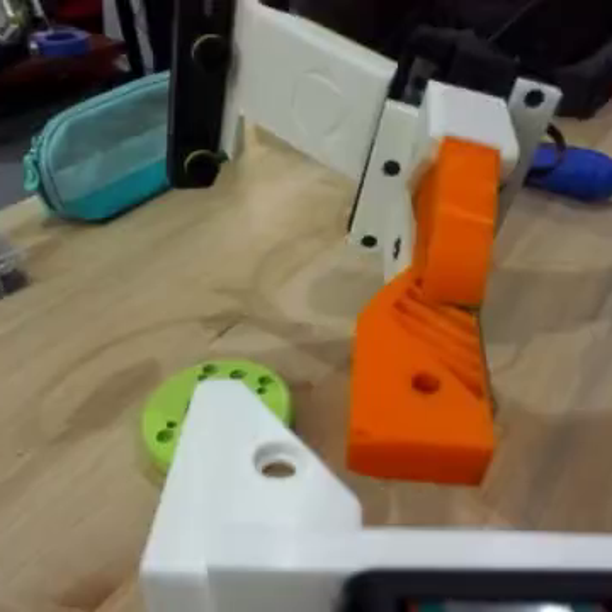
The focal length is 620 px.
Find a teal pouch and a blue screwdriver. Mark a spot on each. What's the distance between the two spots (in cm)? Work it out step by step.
Teal pouch: pixel (94, 158), depth: about 58.1 cm
Blue screwdriver: pixel (589, 177), depth: about 58.9 cm
Offset in the image plane: about 46.8 cm
Depth offset = 58.9 - 58.1 = 0.8 cm
Total distance = sqrt(offset in the image plane^2 + depth offset^2) = sqrt(46.8^2 + 0.8^2) = 46.8 cm
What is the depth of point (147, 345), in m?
0.448
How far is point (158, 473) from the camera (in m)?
0.358
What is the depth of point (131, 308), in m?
0.483
